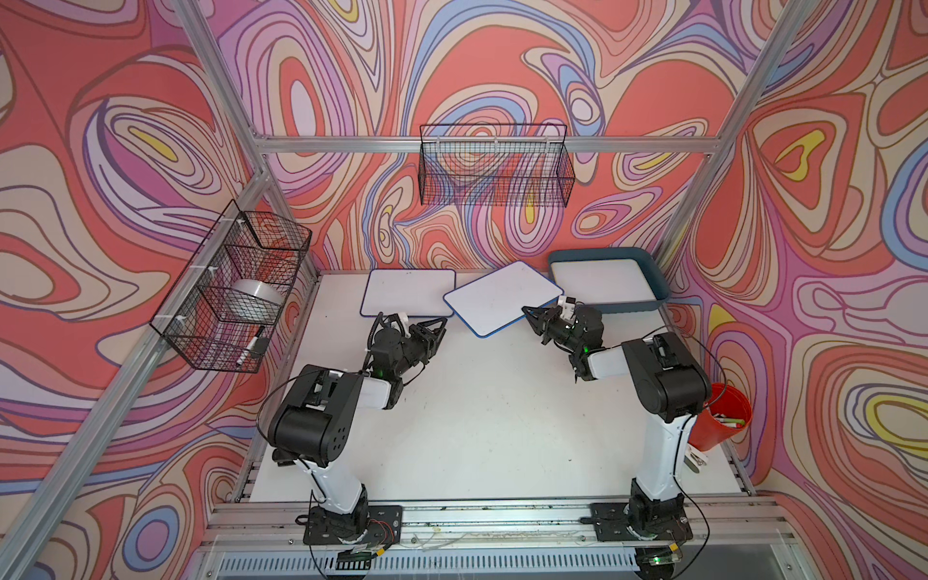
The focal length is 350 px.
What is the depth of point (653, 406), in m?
0.563
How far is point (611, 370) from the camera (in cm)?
71.6
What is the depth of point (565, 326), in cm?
88.3
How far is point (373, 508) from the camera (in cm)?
76.2
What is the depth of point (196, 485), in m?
0.728
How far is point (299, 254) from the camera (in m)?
0.814
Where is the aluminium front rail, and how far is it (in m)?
(232, 528), 0.759 m
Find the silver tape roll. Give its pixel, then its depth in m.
(259, 300), 0.708 m
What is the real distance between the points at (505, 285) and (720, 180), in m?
0.635
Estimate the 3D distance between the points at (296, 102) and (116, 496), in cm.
85.1
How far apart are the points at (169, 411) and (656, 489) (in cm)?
91.0
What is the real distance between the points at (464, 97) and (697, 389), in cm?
79.0
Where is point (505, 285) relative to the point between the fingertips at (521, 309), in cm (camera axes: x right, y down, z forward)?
-3.3, -6.9, 9.5
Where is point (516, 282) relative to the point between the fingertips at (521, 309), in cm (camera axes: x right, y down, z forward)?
0.1, -8.1, 10.0
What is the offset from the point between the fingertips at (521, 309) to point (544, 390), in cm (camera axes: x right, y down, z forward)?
6.2, 22.0, -1.4
